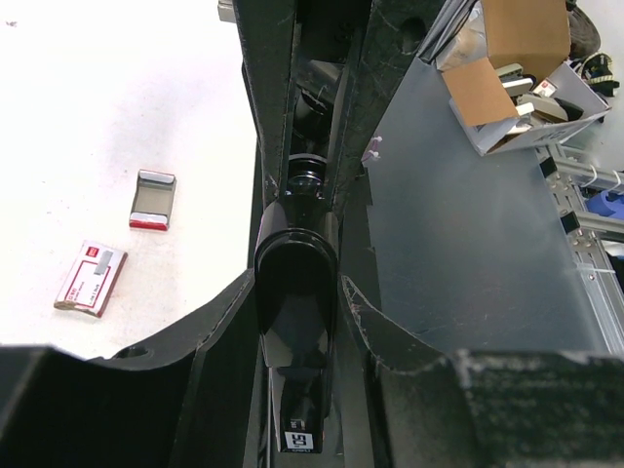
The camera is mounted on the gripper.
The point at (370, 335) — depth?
roughly 85 mm

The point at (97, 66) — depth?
roughly 484 mm

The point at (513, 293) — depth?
roughly 546 mm

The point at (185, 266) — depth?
roughly 408 mm

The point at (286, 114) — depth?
roughly 122 mm

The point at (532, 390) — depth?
roughly 31 mm

